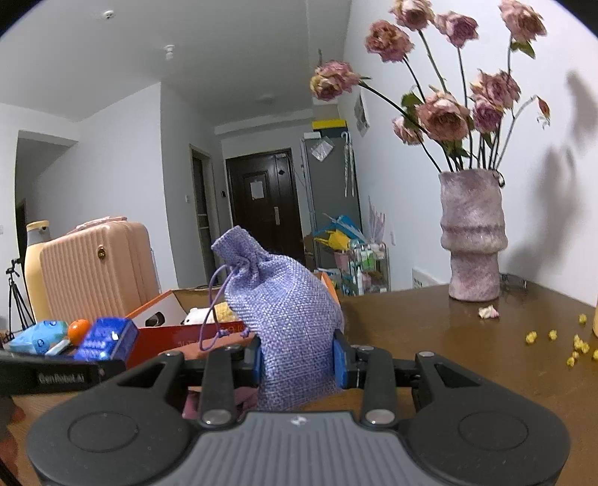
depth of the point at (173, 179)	2779 mm
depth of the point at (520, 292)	429 mm
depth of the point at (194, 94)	2843 mm
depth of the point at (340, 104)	3022 mm
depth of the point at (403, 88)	1076 mm
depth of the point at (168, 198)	2632 mm
